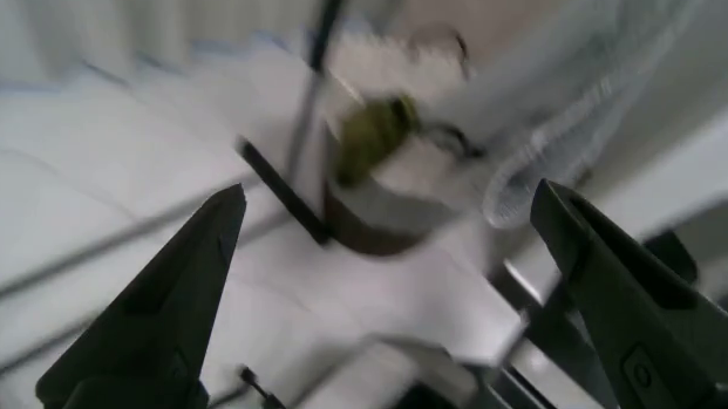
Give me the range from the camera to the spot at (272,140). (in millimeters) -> That's 1199 mm.
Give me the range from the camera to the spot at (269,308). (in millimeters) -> That's 894 mm.
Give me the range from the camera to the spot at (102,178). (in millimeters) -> That's 936 mm.
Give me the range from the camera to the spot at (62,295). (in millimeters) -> That's 764 mm.
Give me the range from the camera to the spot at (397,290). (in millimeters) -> That's 1048 mm.
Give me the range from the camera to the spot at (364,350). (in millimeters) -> That's 661 mm.
